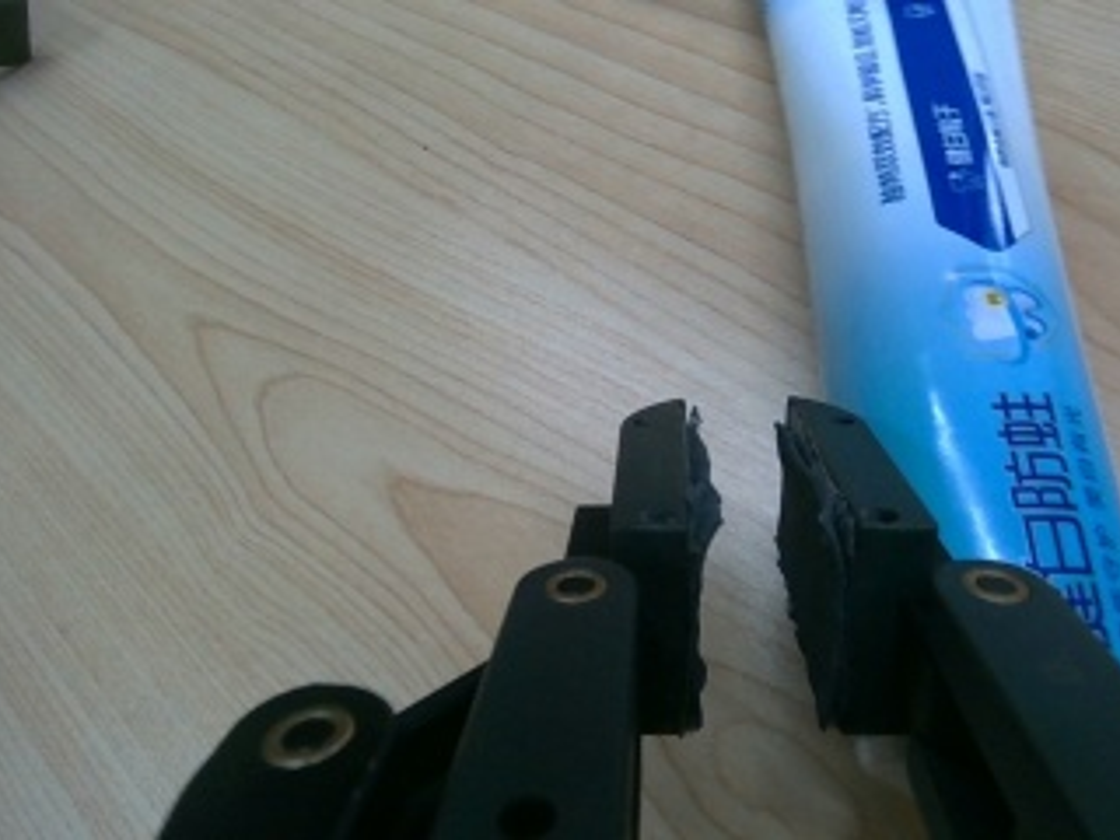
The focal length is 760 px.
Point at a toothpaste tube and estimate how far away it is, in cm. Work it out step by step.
Pixel: (946, 334)
Edges: (826, 384), (1071, 326)
Size in the image = sqrt((1071 - 826)**2 + (384 - 326)**2) = 252 px
True size ~ 3.7 cm
Distance = focal length * true size / size in the image = 760 * 3.7 / 252 = 11.2 cm
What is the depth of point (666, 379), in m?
0.148
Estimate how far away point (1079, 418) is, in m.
0.102
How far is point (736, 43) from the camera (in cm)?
18.2
